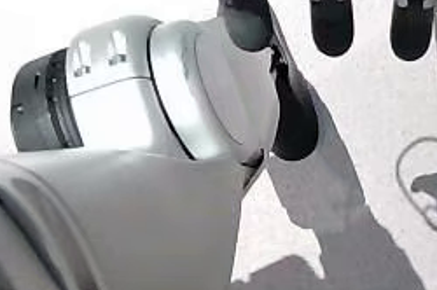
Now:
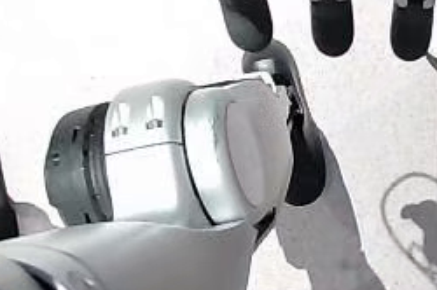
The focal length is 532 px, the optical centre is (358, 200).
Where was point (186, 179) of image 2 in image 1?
[159, 115]
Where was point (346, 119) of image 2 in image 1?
[336, 66]
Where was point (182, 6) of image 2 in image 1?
out of view
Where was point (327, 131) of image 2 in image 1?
[317, 81]
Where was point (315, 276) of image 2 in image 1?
[325, 237]
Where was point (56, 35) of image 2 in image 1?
[24, 5]
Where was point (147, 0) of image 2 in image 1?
out of view
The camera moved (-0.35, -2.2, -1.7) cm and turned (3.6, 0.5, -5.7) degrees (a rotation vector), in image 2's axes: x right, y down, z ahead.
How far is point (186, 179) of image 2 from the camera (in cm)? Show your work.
Same point in image 1: (159, 115)
Lens distortion: small
Corrected for the turn = (159, 115) rotated by (-3.6, -0.5, 5.7) degrees = (163, 129)
Parallax in y = 129 - 179 = -50 px
Pixels from centre = 129 - 200 = -71 px
Depth = (focal length × move down - pixels from centre × move ahead) / parallax = (532 × (-2.2) - (-71) × (-1.7)) / (-50) = (-1170.4 - 120.7) / (-50) = -1291.1 / (-50) = 25.8 cm
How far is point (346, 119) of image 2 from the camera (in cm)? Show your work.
Same point in image 1: (336, 66)
Lens distortion: small
Corrected for the turn = (336, 66) rotated by (-3.6, -0.5, 5.7) degrees = (343, 99)
Parallax in y = 99 - 119 = -20 px
Pixels from centre = 99 - 200 = -101 px
Depth = (focal length × move down - pixels from centre × move ahead) / parallax = (532 × (-2.2) - (-101) × (-1.7)) / (-20) = (-1170.4 - 171.7) / (-20) = -1342.1 / (-20) = 67.1 cm
